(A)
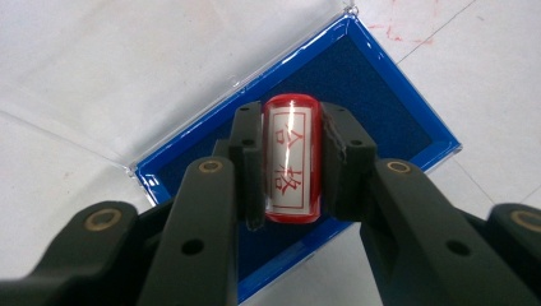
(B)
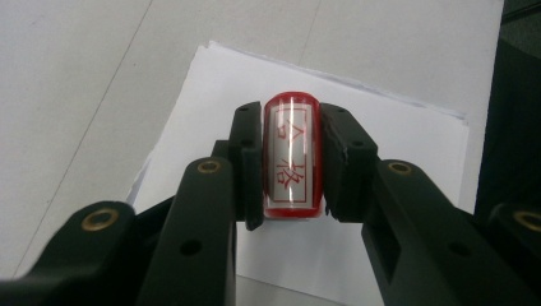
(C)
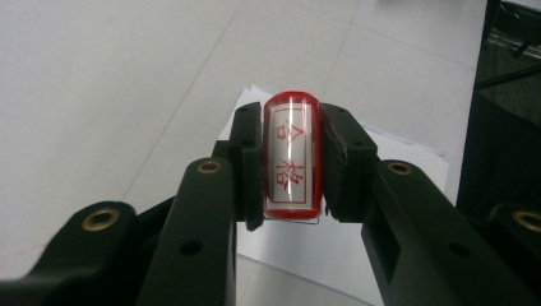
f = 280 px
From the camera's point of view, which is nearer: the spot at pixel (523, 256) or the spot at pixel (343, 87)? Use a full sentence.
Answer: Between the spot at pixel (523, 256) and the spot at pixel (343, 87), the one closer to the camera is the spot at pixel (523, 256).
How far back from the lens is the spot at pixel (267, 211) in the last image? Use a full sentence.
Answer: Along the camera's viewing axis, the spot at pixel (267, 211) in the last image is 4.0 inches out.
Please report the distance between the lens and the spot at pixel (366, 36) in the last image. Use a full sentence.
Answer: By my estimate, the spot at pixel (366, 36) in the last image is 8.9 inches from the camera.
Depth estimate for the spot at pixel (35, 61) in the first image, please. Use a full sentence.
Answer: The distance from the camera to the spot at pixel (35, 61) in the first image comes out to 6.3 inches.
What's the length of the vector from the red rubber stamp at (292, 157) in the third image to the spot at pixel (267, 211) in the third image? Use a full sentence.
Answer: The spot at pixel (267, 211) in the third image lies at a distance from the red rubber stamp at (292, 157) in the third image of about 0.9 inches.
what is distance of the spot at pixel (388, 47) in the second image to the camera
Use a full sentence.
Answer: Measured from the camera, the spot at pixel (388, 47) in the second image is 6.1 inches away.
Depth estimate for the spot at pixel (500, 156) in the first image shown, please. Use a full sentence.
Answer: Looking through the camera, the spot at pixel (500, 156) in the first image shown is about 5.4 inches away.
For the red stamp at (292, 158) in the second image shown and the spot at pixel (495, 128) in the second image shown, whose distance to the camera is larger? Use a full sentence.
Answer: Of the red stamp at (292, 158) in the second image shown and the spot at pixel (495, 128) in the second image shown, the camera is farther from the spot at pixel (495, 128) in the second image shown.
